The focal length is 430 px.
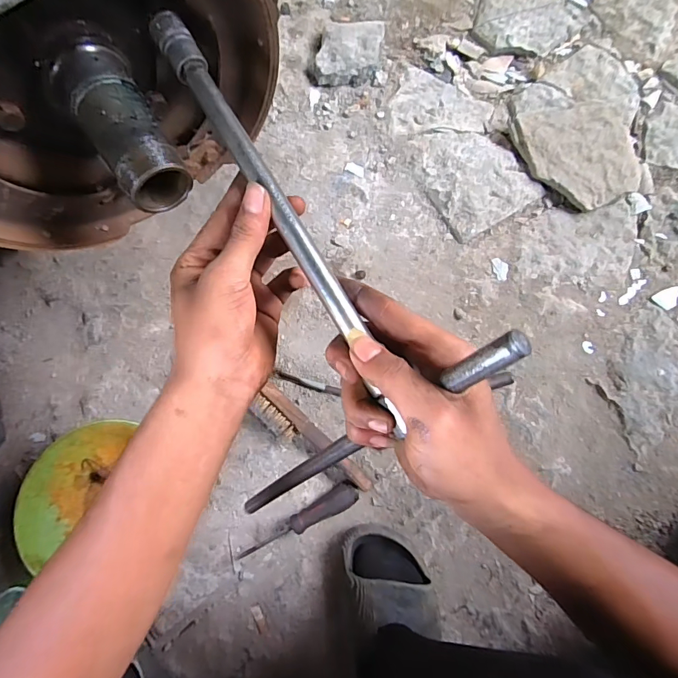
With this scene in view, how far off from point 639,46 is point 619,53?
0.04 metres

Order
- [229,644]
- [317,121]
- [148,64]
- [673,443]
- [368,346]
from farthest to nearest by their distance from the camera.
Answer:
[317,121] → [673,443] → [229,644] → [148,64] → [368,346]

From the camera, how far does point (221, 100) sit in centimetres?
26.8

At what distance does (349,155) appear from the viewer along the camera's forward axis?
699 millimetres

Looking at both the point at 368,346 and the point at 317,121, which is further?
the point at 317,121

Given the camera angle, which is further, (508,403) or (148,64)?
(508,403)

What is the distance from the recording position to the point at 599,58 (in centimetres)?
72.9

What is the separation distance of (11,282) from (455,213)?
696mm

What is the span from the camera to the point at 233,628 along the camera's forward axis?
1.781ft

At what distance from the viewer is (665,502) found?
1.886 ft

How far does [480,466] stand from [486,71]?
2.570 feet

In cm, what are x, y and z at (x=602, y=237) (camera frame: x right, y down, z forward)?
(42.6, -16.4, 68.8)

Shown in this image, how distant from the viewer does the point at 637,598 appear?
0.25 meters

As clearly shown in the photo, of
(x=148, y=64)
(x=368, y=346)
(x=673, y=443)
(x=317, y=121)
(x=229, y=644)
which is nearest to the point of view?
(x=368, y=346)

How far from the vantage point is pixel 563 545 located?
235 millimetres

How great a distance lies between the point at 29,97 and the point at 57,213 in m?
0.09

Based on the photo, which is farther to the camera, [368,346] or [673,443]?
[673,443]

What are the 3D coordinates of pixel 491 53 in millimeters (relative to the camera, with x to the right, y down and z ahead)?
(270, -505, 754)

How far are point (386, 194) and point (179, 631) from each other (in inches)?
26.91

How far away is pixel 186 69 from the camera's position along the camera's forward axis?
267mm

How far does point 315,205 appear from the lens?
686mm

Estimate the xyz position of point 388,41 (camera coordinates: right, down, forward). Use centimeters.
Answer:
(8.7, -52.5, 75.2)

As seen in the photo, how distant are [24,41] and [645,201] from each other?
0.82 meters
